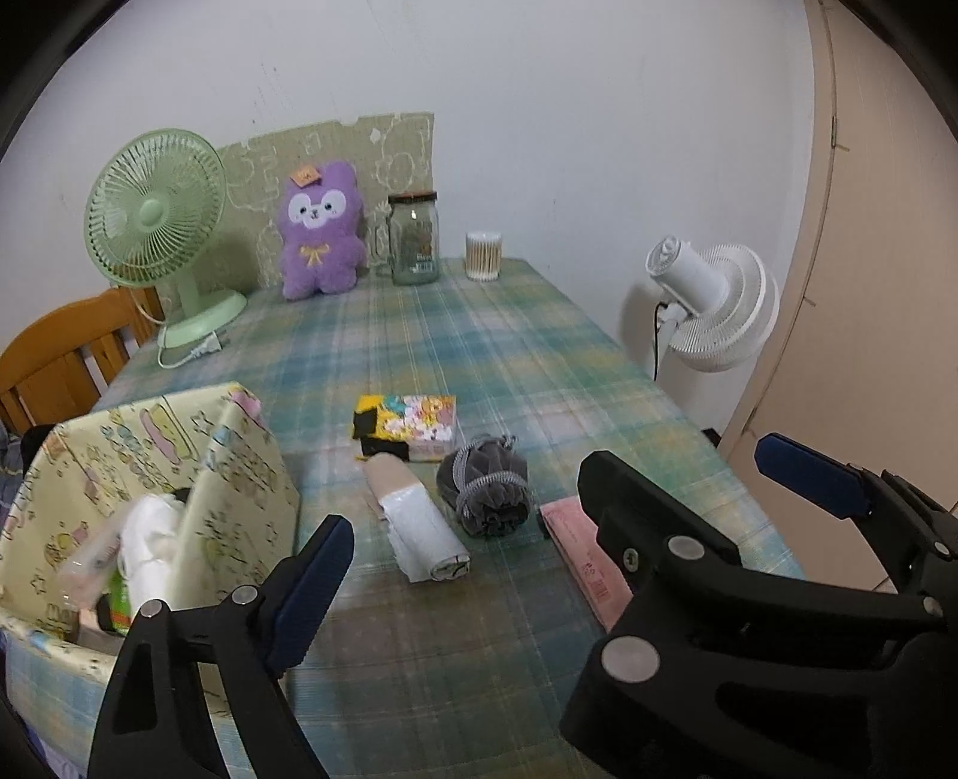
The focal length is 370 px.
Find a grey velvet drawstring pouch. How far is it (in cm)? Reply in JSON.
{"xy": [484, 480], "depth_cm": 20.5}
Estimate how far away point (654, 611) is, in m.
0.046
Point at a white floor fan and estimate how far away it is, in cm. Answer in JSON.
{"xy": [717, 314], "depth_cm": 59.2}
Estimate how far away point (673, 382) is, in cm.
104.5
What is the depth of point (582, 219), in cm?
64.6
